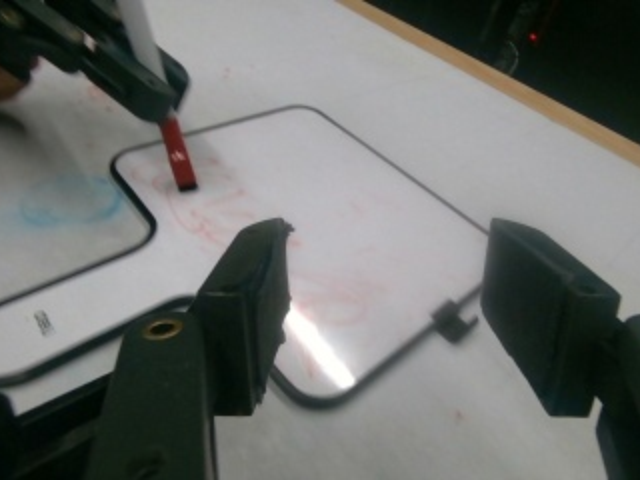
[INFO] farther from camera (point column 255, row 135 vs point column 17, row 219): point column 255, row 135
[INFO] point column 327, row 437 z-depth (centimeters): 17
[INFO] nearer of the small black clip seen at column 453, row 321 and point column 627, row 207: small black clip seen at column 453, row 321
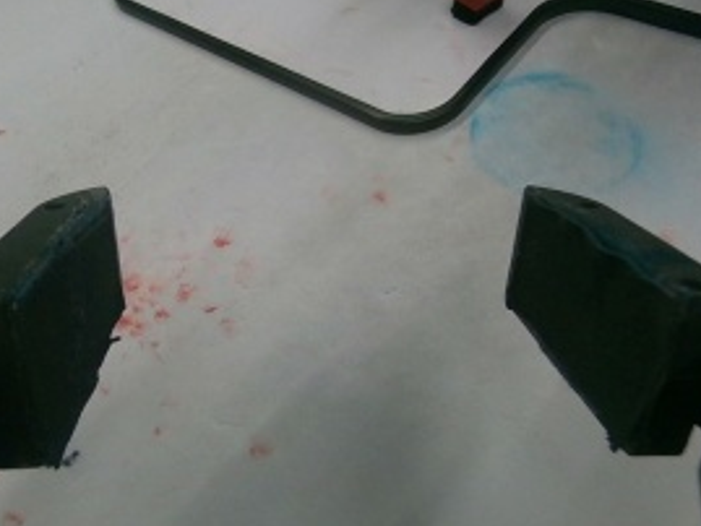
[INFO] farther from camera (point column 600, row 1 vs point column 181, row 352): point column 600, row 1
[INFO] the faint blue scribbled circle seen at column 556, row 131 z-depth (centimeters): 17
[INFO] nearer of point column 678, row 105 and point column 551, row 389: point column 551, row 389
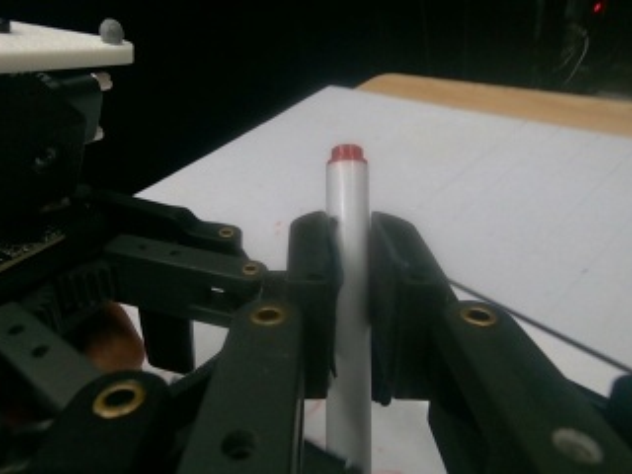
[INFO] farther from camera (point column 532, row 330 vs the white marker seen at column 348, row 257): point column 532, row 330
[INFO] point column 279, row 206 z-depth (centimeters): 37
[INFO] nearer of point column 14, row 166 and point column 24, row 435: point column 24, row 435
